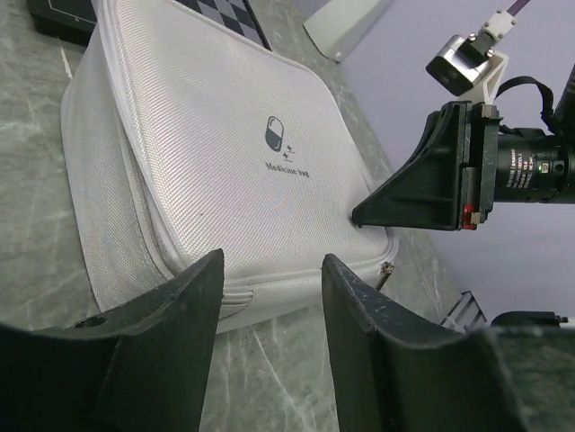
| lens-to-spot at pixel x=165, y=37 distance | 23 centimetres |
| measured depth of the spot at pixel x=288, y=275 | 22 centimetres |
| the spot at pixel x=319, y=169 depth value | 30 centimetres |
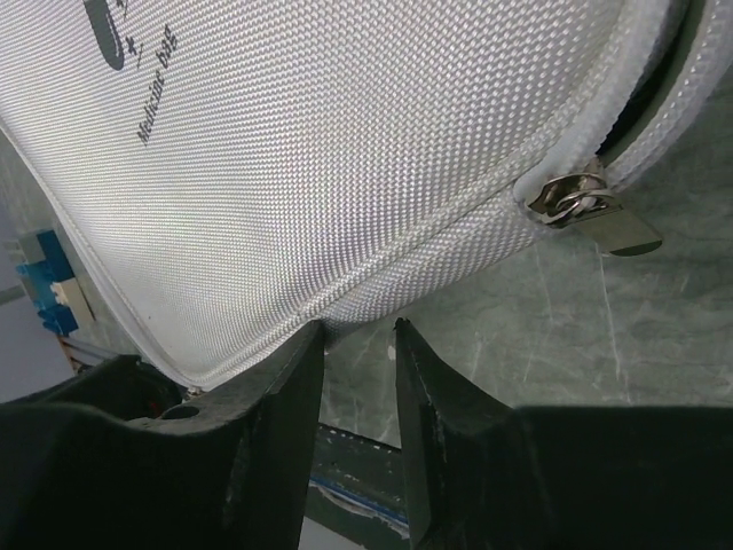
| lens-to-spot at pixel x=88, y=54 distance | 15 centimetres |
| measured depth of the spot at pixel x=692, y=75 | 8 centimetres |
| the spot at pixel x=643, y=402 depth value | 18 centimetres |
